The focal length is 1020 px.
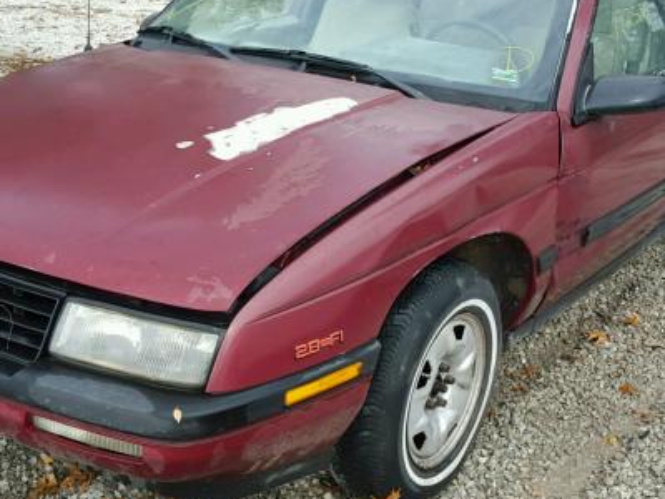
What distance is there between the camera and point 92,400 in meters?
2.30

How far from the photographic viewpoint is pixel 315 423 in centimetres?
249

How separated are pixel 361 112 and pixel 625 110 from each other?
86cm

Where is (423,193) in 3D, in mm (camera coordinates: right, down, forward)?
(238, -147, 2705)

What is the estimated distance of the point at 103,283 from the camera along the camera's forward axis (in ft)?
7.65

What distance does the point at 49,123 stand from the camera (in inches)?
119

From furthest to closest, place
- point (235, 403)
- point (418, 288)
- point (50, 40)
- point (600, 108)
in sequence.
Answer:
point (50, 40) > point (600, 108) > point (418, 288) > point (235, 403)

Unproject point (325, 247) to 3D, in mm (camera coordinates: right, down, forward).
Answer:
(-18, -6, 2458)

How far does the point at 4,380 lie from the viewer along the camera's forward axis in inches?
94.0

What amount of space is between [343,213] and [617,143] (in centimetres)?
145

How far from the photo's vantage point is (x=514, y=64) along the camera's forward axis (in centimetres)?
337

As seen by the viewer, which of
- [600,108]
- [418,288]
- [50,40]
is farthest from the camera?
[50,40]

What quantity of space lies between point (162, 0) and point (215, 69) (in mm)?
10754

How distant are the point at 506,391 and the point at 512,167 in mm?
1123

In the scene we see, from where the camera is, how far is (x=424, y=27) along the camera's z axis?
3.55 m

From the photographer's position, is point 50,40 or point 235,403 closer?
point 235,403

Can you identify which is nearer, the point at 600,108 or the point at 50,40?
the point at 600,108

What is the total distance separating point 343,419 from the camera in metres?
2.58

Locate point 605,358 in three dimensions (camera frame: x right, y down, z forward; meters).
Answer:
(1.10, 0.43, 4.18)

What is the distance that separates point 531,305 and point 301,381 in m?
1.19

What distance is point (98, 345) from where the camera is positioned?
92.1 inches

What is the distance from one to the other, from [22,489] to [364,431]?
1072 mm
